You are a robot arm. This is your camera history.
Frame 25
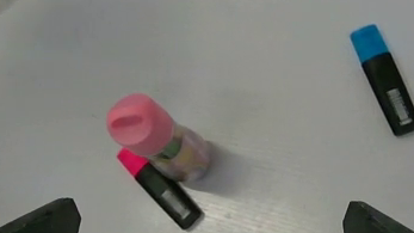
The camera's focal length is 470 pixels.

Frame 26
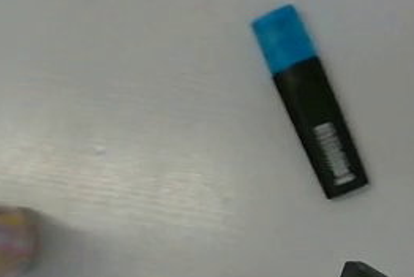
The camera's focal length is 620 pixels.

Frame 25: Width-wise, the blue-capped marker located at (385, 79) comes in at 2.6 cm.
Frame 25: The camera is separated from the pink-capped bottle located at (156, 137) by 34.9 cm.
